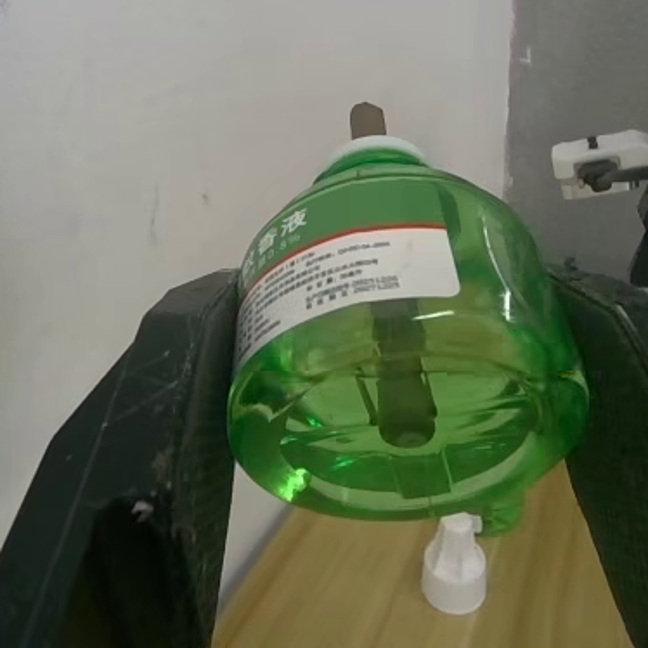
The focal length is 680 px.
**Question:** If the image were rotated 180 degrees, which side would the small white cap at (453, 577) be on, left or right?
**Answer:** Left.

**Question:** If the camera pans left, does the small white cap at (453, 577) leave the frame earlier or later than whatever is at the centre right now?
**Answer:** Earlier.

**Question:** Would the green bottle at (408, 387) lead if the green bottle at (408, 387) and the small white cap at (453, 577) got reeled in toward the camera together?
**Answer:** Yes.

